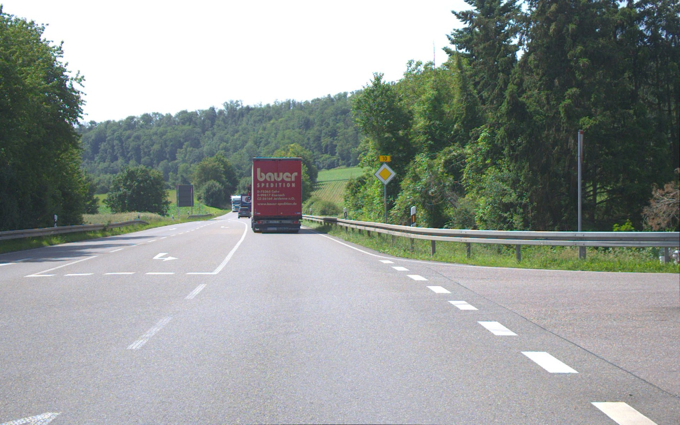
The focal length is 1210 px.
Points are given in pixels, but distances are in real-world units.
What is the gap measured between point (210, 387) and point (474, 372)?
2373 mm

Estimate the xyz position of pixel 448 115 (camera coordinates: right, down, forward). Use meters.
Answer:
(6.14, -5.07, 66.95)

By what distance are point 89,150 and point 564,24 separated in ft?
138

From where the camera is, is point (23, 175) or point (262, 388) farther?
point (23, 175)

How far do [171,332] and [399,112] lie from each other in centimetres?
5530

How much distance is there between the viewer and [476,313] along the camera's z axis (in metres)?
15.8

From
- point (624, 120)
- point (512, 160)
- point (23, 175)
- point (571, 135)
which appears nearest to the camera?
point (571, 135)

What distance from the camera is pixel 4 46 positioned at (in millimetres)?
45727

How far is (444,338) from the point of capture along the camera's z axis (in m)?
12.8

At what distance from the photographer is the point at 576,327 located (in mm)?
14272

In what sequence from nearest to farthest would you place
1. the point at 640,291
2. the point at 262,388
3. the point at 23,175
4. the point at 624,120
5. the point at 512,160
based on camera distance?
the point at 262,388 < the point at 640,291 < the point at 512,160 < the point at 624,120 < the point at 23,175

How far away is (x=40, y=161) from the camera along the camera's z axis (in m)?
58.7

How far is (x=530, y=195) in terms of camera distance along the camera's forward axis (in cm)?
4205

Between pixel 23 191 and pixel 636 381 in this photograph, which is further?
pixel 23 191

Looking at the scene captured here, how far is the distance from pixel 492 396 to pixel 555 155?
111ft

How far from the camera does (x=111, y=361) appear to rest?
10.9 meters

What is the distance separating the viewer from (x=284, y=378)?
1009 cm

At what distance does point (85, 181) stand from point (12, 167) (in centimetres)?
2631

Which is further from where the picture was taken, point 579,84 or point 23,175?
point 23,175

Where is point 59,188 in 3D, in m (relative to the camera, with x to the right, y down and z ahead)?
(-14.26, -1.01, 62.19)

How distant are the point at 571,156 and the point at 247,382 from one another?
3404 cm

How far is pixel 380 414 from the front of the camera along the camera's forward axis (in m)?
8.36

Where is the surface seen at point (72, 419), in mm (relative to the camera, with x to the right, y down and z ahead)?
(-1786, 1414, 8174)
